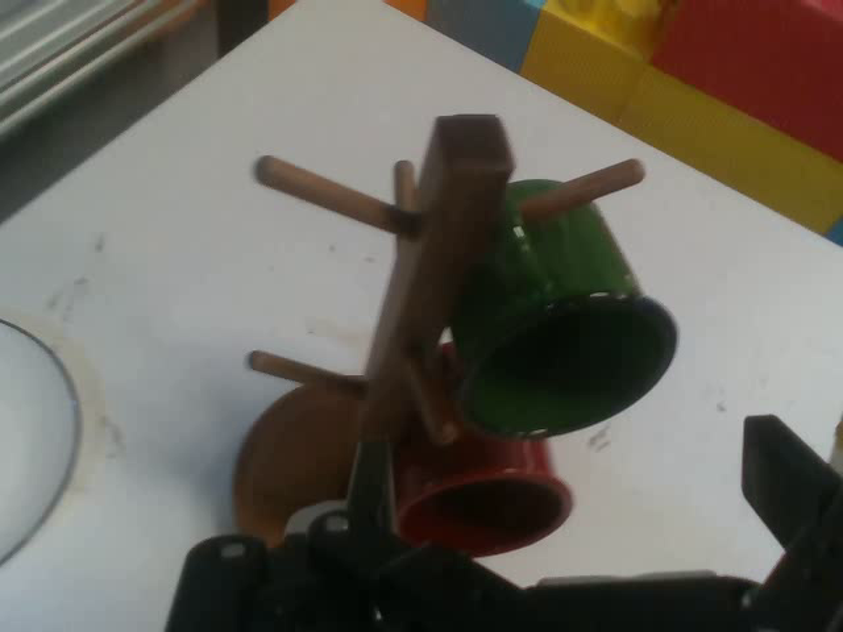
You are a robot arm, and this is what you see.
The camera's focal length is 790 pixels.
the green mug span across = 7.4 cm
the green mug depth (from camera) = 36.3 cm
